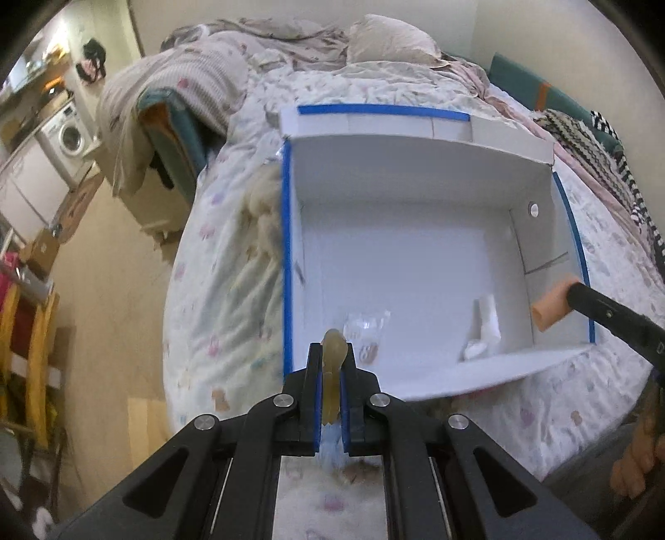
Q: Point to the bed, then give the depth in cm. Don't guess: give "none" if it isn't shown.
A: <224, 291>, 32 cm
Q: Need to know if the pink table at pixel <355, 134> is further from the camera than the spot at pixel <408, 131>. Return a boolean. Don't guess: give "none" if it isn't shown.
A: none
